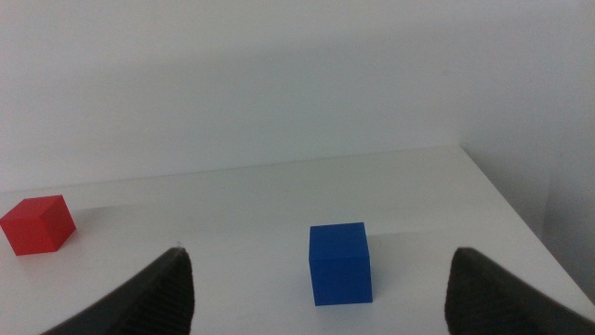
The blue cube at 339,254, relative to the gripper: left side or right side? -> I'm going with right.
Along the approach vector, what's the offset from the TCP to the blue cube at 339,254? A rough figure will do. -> Estimated 0.20 m.
